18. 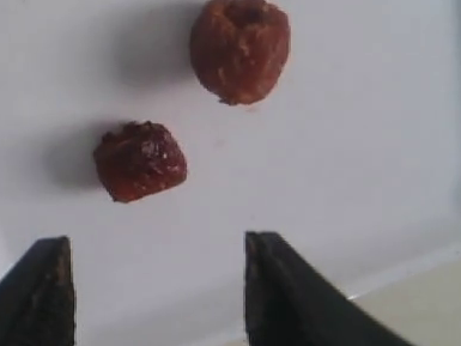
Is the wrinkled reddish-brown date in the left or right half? left
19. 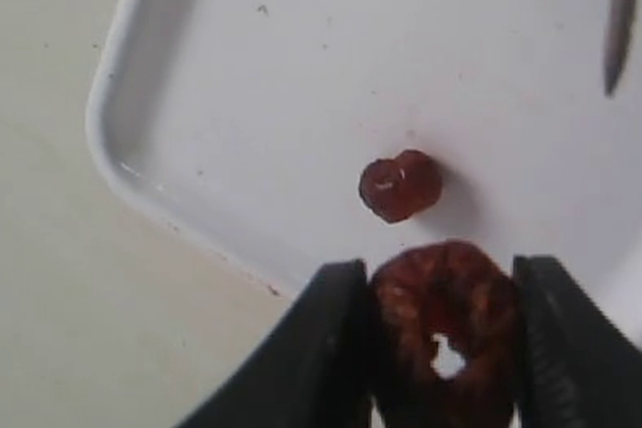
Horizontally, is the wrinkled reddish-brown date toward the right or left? right
